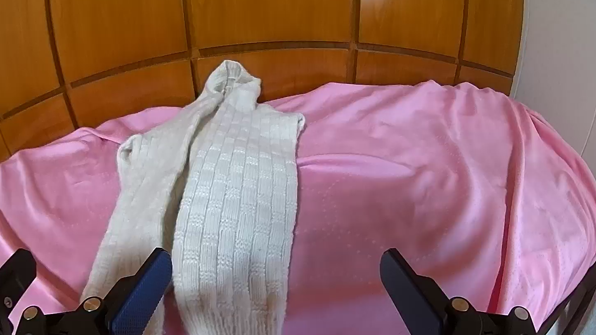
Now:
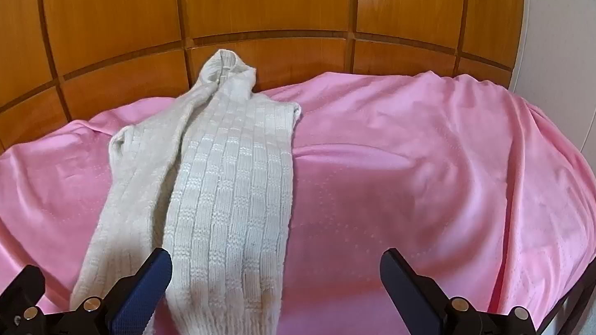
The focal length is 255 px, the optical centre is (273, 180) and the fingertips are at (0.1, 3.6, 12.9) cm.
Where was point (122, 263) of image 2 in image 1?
[132, 267]
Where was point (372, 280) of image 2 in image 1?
[373, 283]
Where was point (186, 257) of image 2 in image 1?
[195, 261]
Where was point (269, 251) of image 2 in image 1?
[275, 256]
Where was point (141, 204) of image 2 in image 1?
[151, 211]
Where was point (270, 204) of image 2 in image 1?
[275, 211]
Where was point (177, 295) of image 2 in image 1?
[187, 297]
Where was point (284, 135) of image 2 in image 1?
[289, 145]
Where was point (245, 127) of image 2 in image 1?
[251, 137]
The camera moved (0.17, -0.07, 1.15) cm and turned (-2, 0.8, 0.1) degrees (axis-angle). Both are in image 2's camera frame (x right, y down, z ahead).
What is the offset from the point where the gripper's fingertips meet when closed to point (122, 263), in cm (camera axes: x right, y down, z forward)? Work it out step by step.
In image 1: (132, 267)
Lens distortion: too large to triangulate
Estimated depth ≈ 19.7 cm
Right of the camera ≈ -14.0 cm
Down from the camera ≈ 7.7 cm
Offset = (right, down, depth) - fingertips = (-14.0, 7.7, 19.7) - (0.1, 3.6, 12.9) = (-14.1, 4.1, 6.8) cm
If I closed now, would that point be between the fingertips? no
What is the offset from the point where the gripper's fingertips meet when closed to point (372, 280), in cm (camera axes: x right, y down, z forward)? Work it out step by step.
In image 1: (373, 283)
Lens distortion: too large to triangulate
Estimated depth ≈ 20.6 cm
Right of the camera ≈ 8.9 cm
Down from the camera ≈ 9.1 cm
Offset = (right, down, depth) - fingertips = (8.9, 9.1, 20.6) - (0.1, 3.6, 12.9) = (8.8, 5.5, 7.7) cm
If I closed now, would that point be between the fingertips? no
